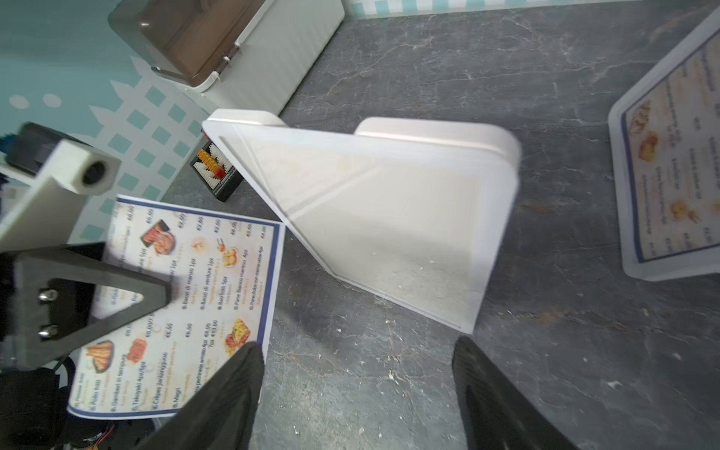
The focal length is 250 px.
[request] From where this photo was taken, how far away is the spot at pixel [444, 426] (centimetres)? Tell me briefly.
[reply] 22.6 centimetres.
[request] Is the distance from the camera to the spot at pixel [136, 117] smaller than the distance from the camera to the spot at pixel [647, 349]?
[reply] no
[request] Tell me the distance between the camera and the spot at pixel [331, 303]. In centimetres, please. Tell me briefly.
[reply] The depth is 30.9 centimetres.
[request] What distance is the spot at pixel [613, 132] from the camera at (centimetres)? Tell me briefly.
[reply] The depth is 25.6 centimetres.
